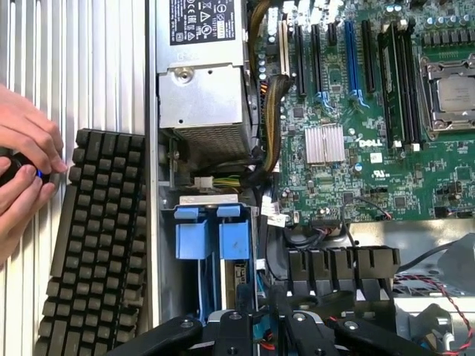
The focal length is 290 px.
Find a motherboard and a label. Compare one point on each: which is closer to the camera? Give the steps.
Motherboard: at (378, 107), depth ≈ 35.4 cm
Label: at (198, 21), depth ≈ 22.4 cm
Depths: 22.4 < 35.4
Answer: label
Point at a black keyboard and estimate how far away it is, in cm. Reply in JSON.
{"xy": [93, 304], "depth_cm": 35.1}
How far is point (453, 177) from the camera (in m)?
0.339
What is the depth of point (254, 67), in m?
0.355
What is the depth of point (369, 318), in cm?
25.7
